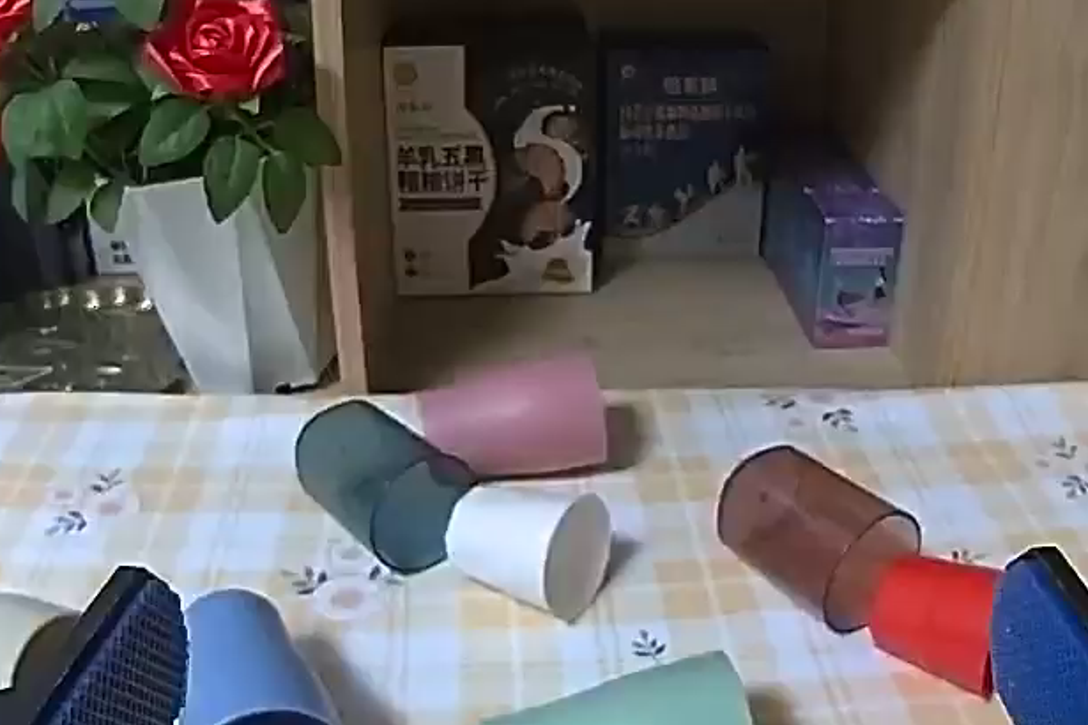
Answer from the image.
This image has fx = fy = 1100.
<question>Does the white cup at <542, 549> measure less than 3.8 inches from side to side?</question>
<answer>Yes</answer>
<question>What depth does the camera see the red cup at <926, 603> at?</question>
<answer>Approx. 19.1 inches</answer>
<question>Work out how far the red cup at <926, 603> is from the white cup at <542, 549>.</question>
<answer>Approx. 7.3 inches</answer>
